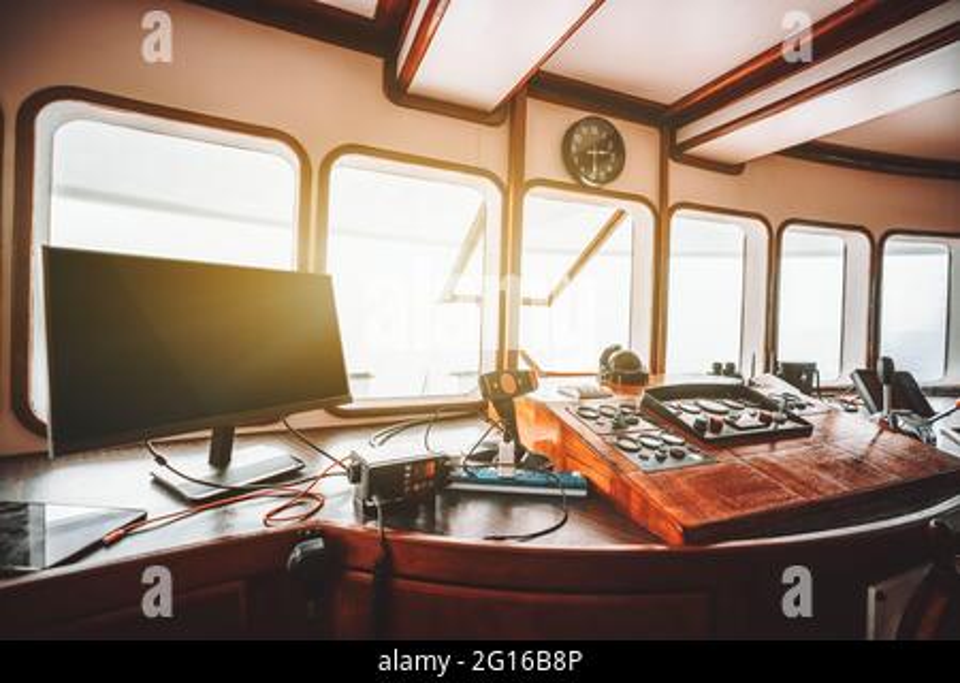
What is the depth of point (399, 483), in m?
0.924
